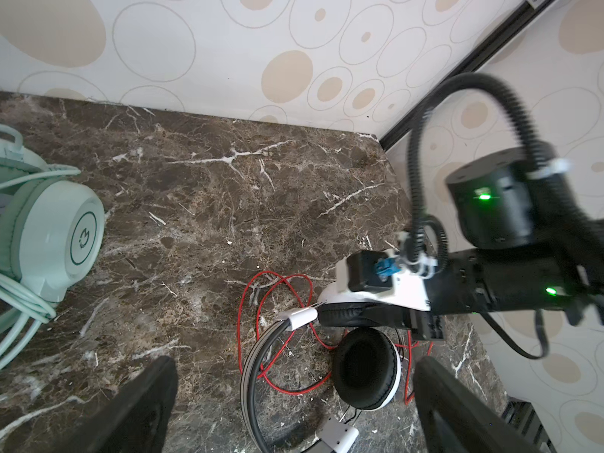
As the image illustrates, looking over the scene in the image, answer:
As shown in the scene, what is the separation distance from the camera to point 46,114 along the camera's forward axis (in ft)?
1.07

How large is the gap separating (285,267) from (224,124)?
28.1 cm

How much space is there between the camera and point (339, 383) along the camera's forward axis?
35.3 cm

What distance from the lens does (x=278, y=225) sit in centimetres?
45.1

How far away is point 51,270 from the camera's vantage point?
21.4 cm

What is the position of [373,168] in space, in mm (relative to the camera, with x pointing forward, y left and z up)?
(691, -192, 145)

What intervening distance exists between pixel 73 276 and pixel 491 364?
0.80 m

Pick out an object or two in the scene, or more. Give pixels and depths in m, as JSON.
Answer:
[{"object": "mint headset", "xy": [53, 242], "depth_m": 0.209}]

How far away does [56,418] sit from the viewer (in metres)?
0.23

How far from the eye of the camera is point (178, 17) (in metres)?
0.33

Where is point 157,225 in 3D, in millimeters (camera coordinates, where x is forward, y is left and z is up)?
(344, 200, 2)

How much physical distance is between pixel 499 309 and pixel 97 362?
1.294 feet

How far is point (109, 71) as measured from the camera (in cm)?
35.0

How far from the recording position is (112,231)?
31.3 cm

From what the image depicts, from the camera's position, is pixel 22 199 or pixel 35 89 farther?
pixel 35 89

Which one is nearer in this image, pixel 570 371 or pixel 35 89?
pixel 35 89

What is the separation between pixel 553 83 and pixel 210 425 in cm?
82.7

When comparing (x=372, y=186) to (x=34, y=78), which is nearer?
(x=34, y=78)
